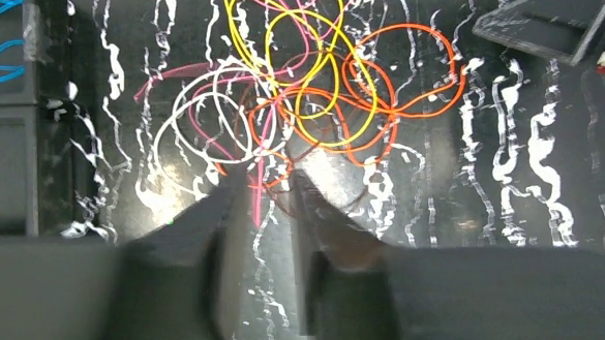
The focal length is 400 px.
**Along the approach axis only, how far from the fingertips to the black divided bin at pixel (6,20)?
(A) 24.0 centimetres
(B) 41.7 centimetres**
A

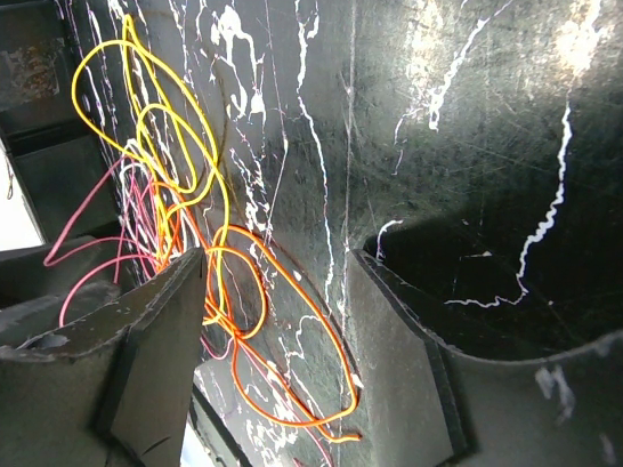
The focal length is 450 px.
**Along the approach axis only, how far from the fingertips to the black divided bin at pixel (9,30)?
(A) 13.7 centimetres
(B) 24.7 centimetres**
B

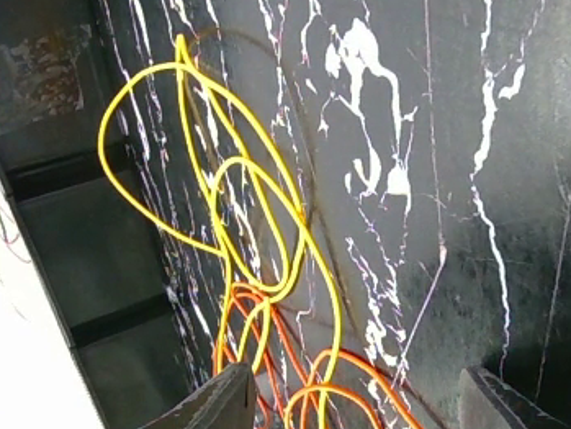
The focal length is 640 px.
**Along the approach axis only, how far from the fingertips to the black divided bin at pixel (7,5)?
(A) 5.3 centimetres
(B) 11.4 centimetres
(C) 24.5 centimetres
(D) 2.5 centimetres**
C

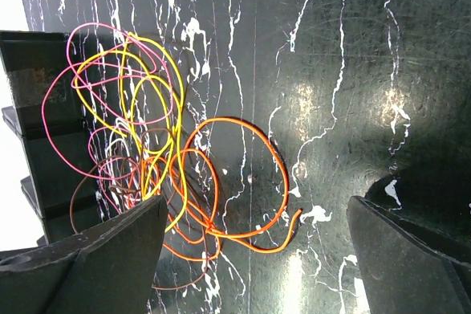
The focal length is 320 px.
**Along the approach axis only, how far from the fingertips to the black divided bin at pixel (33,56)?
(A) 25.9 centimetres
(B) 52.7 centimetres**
A

